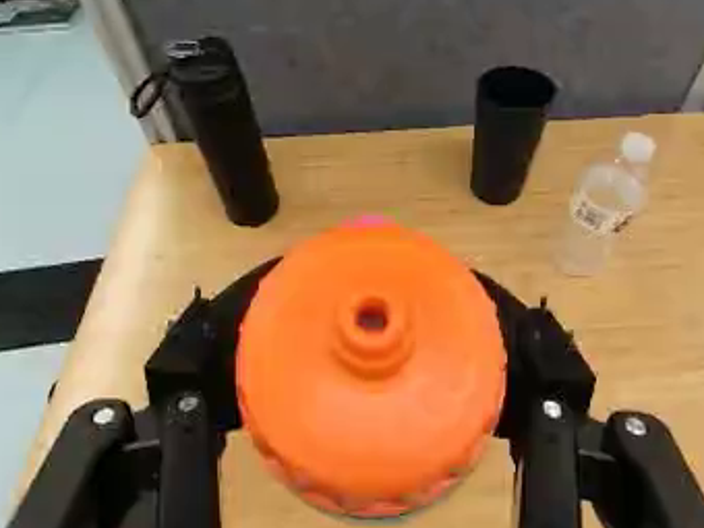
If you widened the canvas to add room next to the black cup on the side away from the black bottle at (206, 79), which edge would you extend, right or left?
right

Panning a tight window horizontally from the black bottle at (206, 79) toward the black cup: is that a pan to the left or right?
right

